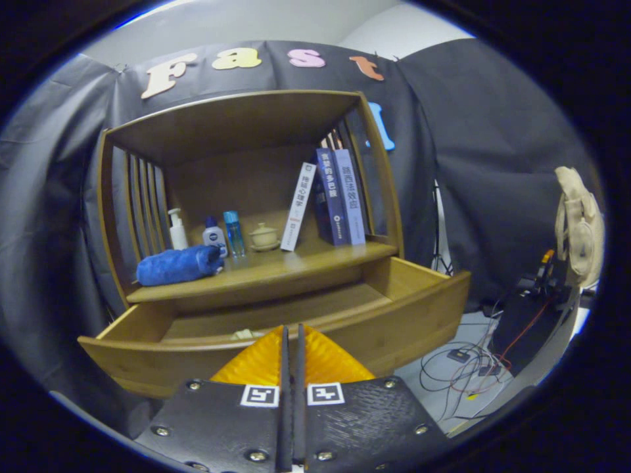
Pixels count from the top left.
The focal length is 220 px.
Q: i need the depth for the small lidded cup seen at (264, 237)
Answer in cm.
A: Maybe 56.2 centimeters.
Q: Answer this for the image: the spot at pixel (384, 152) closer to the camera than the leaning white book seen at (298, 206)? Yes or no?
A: yes
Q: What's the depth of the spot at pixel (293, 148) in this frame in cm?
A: That's 68.1 centimeters.
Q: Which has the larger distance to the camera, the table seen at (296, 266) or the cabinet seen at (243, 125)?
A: That's the cabinet.
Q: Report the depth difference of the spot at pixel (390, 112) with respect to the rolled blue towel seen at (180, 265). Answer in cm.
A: Looks like 54.2 centimeters.
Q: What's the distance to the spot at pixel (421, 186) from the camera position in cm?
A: It's roughly 92.8 centimeters from the lens.
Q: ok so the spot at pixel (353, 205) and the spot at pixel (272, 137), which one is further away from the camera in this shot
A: That would be the spot at pixel (272, 137).
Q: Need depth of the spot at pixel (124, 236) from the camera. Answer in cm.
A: Close to 55.8 centimeters.
